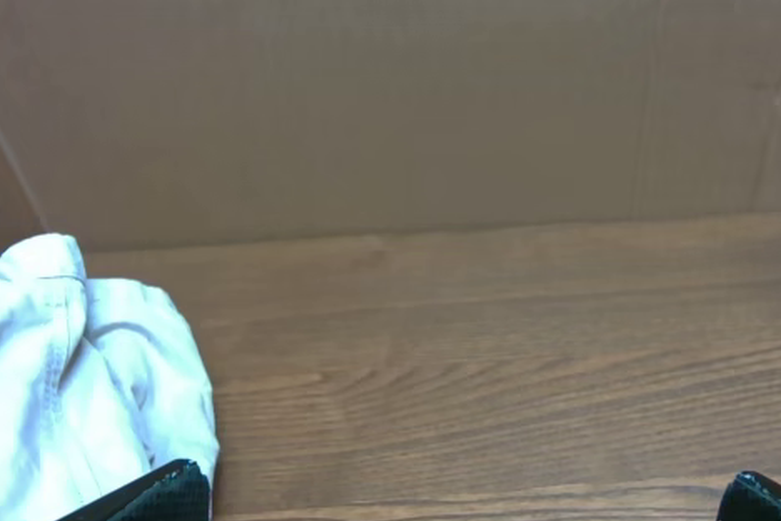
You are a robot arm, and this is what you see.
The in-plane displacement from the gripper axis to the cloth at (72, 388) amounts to 21 centimetres left and 10 centimetres down.
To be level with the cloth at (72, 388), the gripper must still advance 16 centimetres.
